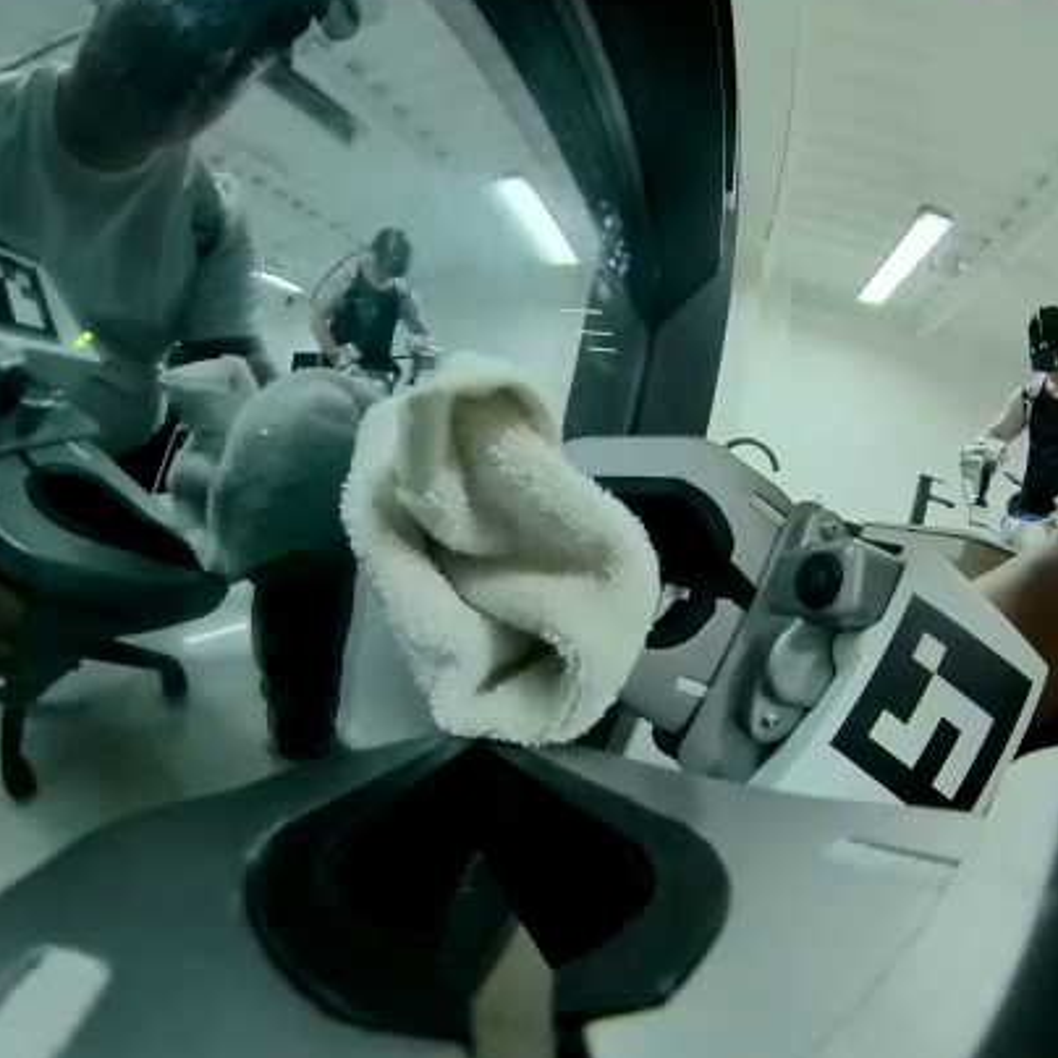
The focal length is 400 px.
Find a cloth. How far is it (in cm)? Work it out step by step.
Position in the image: (532, 614)
Edge pixels: (385, 608), (614, 499)
Size in pixels = sqrt((614 - 385)^2 + (608 - 499)^2) = 254 px
Physical size ≈ 5.3 cm
Distance = focal length * physical size / size in pixels = 400 * 5.3 / 254 = 8.3 cm
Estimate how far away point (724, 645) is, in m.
0.12
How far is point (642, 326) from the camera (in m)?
0.47
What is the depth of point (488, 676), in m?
0.09
